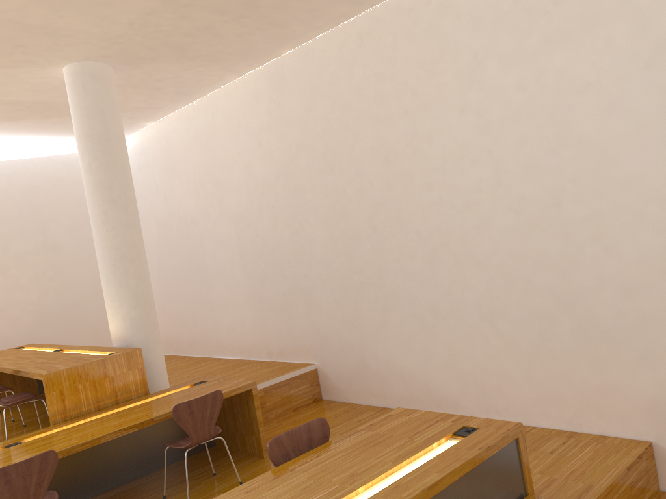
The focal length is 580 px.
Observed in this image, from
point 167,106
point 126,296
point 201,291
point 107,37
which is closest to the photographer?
point 107,37

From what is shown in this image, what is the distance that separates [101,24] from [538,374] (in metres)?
4.22

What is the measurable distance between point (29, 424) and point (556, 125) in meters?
5.23

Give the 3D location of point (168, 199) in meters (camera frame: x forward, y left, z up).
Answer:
(7.75, 2.21, 0.68)

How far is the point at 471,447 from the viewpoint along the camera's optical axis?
2.46m

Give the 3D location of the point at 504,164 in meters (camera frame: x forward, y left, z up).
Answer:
(4.09, -1.21, 0.61)

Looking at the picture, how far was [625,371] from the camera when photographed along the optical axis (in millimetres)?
3670

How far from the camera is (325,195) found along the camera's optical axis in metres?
5.48

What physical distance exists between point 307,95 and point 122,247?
2.21m

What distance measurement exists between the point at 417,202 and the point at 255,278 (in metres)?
2.51

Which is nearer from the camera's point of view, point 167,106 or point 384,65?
point 384,65

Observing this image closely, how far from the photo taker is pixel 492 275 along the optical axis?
4276 millimetres

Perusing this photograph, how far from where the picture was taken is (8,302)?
24.2 feet

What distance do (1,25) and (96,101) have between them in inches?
39.1

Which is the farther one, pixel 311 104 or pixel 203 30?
pixel 311 104

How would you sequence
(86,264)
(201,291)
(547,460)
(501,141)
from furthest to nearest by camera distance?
1. (86,264)
2. (201,291)
3. (501,141)
4. (547,460)

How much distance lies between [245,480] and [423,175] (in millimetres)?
2668

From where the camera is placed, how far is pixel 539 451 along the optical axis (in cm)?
375

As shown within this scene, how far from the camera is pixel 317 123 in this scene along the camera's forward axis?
5.42 meters

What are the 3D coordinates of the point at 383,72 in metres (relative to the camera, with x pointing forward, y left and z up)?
(4.77, -0.42, 1.47)

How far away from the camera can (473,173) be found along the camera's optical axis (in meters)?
4.28

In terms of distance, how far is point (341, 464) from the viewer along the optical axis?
253 cm

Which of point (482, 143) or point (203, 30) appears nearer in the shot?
point (482, 143)
